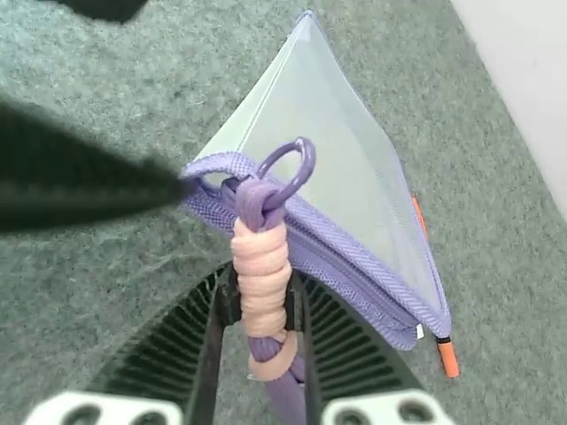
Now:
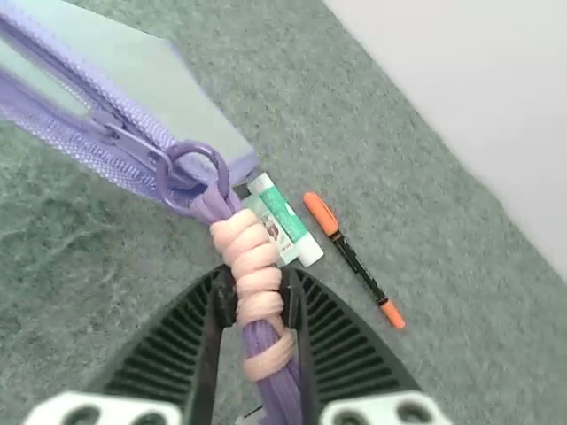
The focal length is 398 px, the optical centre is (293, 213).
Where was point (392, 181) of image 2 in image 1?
[503, 267]
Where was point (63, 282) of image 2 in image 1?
[148, 302]
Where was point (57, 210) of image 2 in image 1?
[161, 224]
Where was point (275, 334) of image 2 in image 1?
moved
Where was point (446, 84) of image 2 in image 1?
out of view
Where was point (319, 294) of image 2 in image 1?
on the gripper
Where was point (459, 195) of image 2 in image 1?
out of view
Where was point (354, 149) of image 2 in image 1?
[470, 220]
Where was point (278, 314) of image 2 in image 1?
moved
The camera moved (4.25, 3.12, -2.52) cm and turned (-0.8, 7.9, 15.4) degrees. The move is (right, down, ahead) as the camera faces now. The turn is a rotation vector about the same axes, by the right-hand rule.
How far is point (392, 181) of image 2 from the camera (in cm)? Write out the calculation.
In image 1: (503, 267)
Lens distortion: small
With the camera's turn undone = (503, 267) rotated by (0.8, -7.9, -15.4) degrees = (443, 211)
Disparity in x = 443 - 392 = 51 px
Pixels from centre = 443 - 293 = 150 px
Depth = (focal length · move right - pixels from centre · move ahead) / disparity = (398 · 4.25 - 150 · (-2.52)) / 51 = (1691.5 - (-378)) / 51 = 2069.5 / 51 = 40.6 cm
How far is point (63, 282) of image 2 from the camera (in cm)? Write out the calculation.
In image 1: (148, 302)
Lens distortion: small
With the camera's turn undone = (148, 302) rotated by (0.8, -7.9, -15.4) degrees = (114, 346)
Disparity in y = 346 - 282 = 64 px
Pixels from centre = 346 - 213 = 133 px
Depth = (focal length · move down - pixels from centre · move ahead) / disparity = (398 · 3.12 - 133 · (-2.52)) / 64 = (1241.76 - (-335.16)) / 64 = 1576.92 / 64 = 24.6 cm
